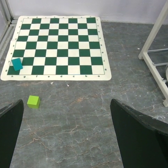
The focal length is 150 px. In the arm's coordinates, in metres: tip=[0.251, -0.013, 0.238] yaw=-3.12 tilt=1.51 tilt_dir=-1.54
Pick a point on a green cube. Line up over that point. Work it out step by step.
Green cube: pixel (33, 101)
Going straight down, the gripper lands at: (69, 153)
Gap right in the picture ≈ -0.089 m
Gap up in the picture ≈ 0.117 m
Picture right, in the arm's axes = (cos(yaw), sin(yaw)) = (cos(-3.12), sin(-3.12)) = (-1.000, -0.022)
Picture up, in the arm's axes = (-sin(yaw), cos(yaw)) = (0.022, -1.000)
Move = gap right × picture right + gap up × picture up = -0.089 × (-1.000, -0.022) + 0.117 × (0.022, -1.000) = (0.092, -0.115) m
New position = tip + move = (0.251, -0.013) + (0.092, -0.115) = (0.343, -0.128) m
Length of the move = √(0.092² + (-0.115)²) = 0.147 m
Lined up before the move (within 0.02 m)? 0.147 ≥ 0.02, so no
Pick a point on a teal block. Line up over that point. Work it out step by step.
Teal block: pixel (17, 64)
Going straight down, the gripper lands at: (69, 153)
Gap right in the picture ≈ -0.158 m
Gap up in the picture ≈ 0.248 m
Picture right, in the arm's axes = (cos(yaw), sin(yaw)) = (cos(-3.12), sin(-3.12)) = (-1.000, -0.022)
Picture up, in the arm's axes = (-sin(yaw), cos(yaw)) = (0.022, -1.000)
Move = gap right × picture right + gap up × picture up = -0.158 × (-1.000, -0.022) + 0.248 × (0.022, -1.000) = (0.163, -0.245) m
New position = tip + move = (0.251, -0.013) + (0.163, -0.245) = (0.414, -0.258) m
Length of the move = √(0.163² + (-0.245)²) = 0.294 m
Lined up before the move (within 0.02 m)? 0.294 ≥ 0.02, so no
